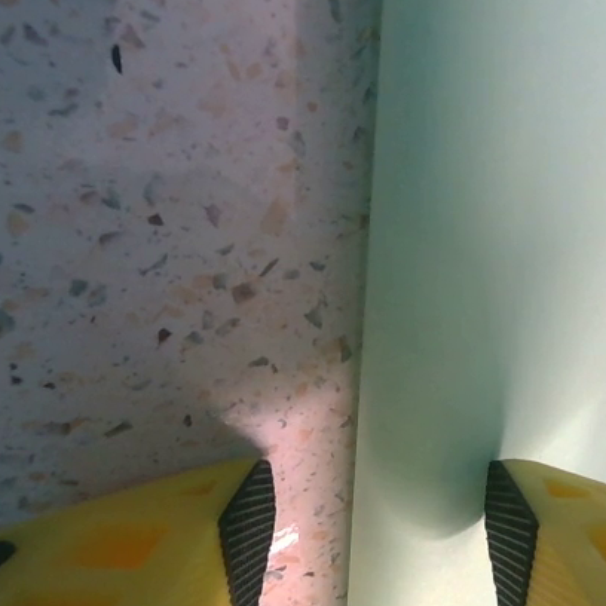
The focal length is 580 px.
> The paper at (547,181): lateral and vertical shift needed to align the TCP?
Right: 1.0 inches and up: 1.7 inches
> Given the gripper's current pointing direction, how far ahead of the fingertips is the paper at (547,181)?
Approximately 0.8 inches
